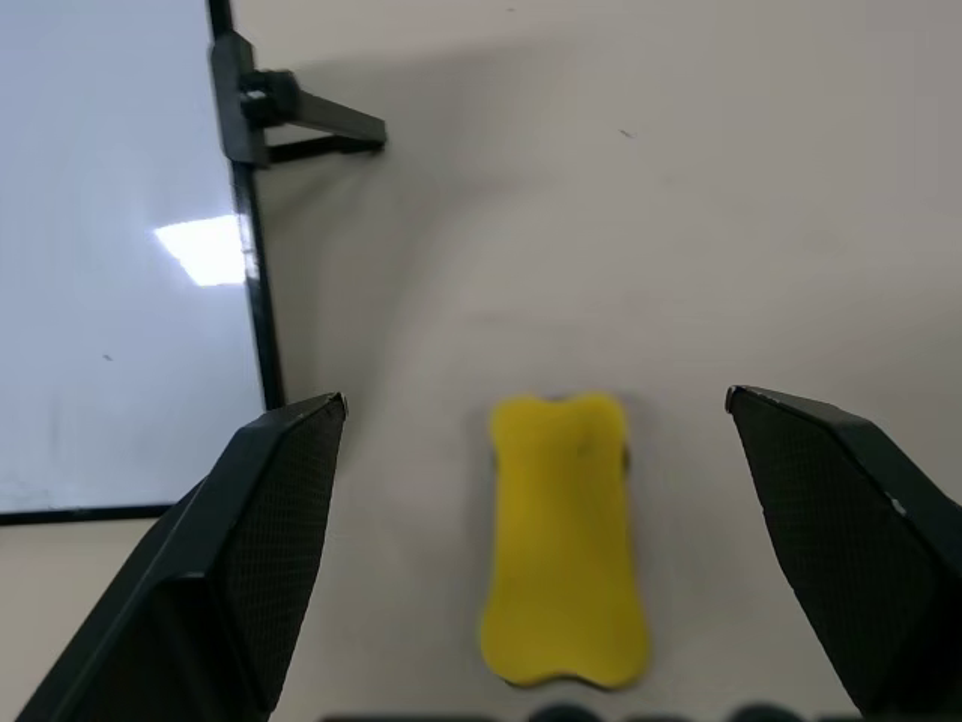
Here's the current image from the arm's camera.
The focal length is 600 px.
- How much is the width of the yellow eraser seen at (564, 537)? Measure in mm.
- 36 mm
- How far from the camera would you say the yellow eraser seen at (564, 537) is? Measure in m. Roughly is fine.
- 0.16 m
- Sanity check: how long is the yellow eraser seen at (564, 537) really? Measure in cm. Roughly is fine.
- 7 cm
